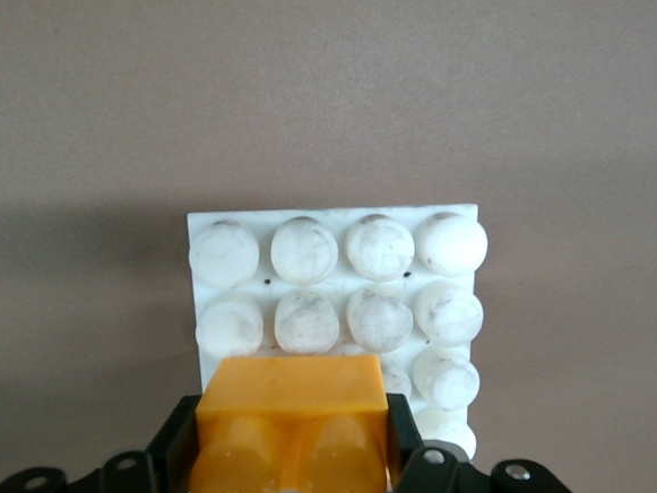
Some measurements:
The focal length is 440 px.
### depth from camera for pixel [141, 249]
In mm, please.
189

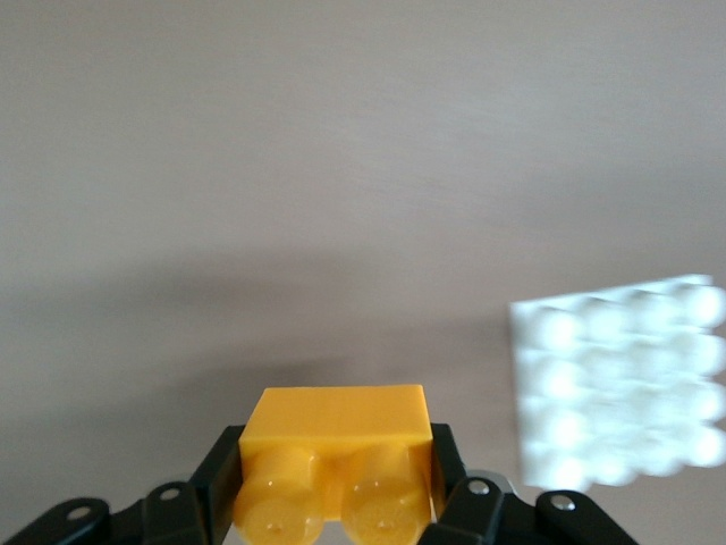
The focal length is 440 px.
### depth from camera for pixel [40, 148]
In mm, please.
235

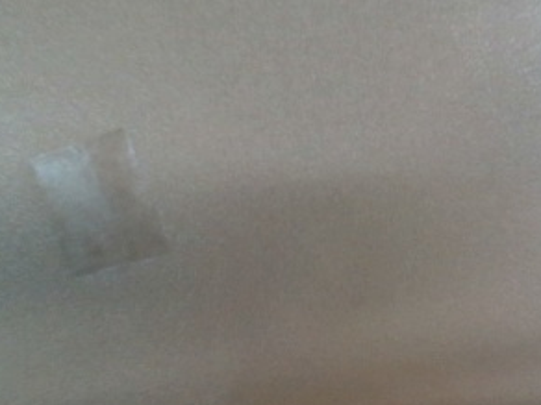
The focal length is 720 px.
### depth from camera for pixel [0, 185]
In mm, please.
175

